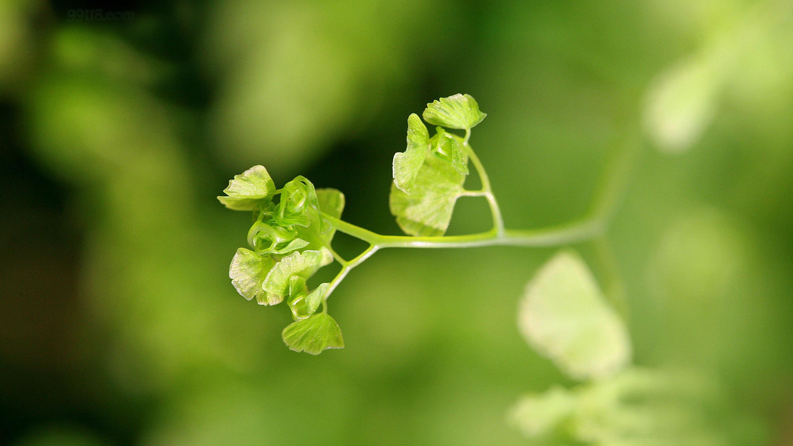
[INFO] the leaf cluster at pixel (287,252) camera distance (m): 0.060
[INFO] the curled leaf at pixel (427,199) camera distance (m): 0.067
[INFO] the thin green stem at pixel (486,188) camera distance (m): 0.069
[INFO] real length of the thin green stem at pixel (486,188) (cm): 1.1
